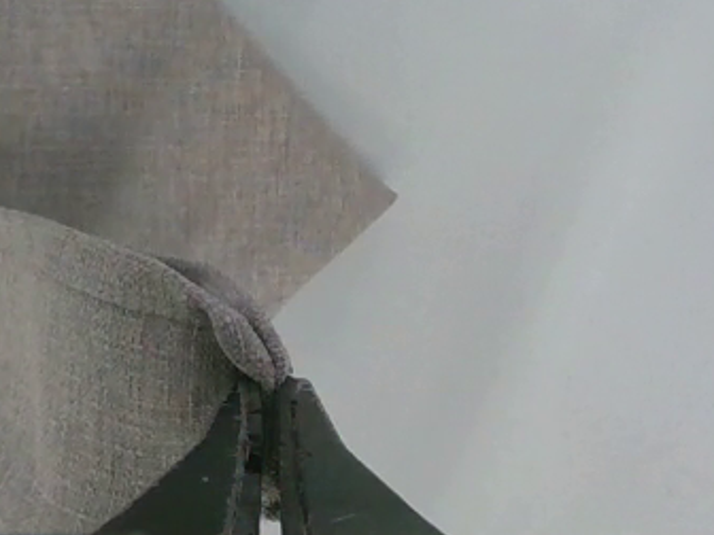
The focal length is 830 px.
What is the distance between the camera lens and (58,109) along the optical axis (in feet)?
0.860

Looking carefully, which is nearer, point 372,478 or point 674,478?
point 372,478

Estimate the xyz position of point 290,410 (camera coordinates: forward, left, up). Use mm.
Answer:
(121, 10, -21)

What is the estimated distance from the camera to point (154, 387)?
151 millimetres

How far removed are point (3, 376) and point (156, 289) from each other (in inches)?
3.65

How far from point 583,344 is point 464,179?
0.287 feet

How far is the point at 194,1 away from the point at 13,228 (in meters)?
0.118

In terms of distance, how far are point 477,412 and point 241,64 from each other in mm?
163

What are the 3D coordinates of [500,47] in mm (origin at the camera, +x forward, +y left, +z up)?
(318, -53, 82)

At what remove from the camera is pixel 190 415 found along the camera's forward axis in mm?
147

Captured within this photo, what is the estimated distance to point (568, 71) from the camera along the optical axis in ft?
1.077

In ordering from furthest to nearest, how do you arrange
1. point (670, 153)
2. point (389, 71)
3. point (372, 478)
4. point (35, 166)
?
point (670, 153), point (389, 71), point (35, 166), point (372, 478)

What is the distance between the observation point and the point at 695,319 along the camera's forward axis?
36.3 centimetres

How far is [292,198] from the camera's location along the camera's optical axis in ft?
0.933

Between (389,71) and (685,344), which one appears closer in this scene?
(389,71)

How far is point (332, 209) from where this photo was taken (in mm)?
289

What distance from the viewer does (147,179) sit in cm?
27.2

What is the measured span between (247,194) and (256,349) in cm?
14.9

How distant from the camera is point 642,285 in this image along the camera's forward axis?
0.352m

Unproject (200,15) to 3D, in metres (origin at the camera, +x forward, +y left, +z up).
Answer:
(0.272, 0.052, 0.083)

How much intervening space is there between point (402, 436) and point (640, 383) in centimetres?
10.8

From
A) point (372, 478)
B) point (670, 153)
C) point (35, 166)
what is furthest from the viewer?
point (670, 153)

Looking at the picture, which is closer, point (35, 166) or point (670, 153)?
point (35, 166)
